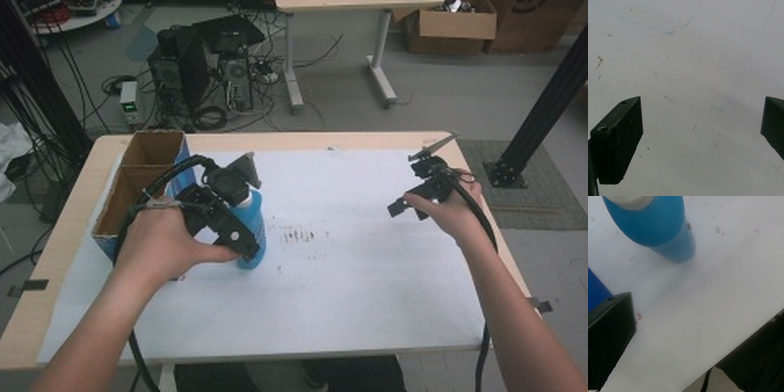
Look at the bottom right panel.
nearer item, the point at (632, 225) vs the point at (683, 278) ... The point at (632, 225).
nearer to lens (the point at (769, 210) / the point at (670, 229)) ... The point at (670, 229).
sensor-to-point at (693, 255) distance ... 27.8 centimeters.
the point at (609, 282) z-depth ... 29.5 centimeters.
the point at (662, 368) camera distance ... 30.5 centimeters.
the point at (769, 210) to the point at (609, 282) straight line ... 27.5 centimeters.
